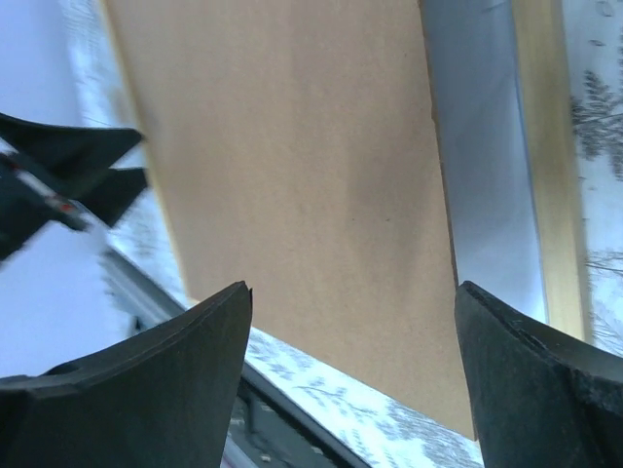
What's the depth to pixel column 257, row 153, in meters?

0.311

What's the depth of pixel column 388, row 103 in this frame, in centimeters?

21.3

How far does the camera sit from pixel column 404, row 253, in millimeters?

233

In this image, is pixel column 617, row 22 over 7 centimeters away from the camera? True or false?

True.

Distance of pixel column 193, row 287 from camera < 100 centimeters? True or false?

True.

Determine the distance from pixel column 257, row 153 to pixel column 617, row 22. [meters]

0.225

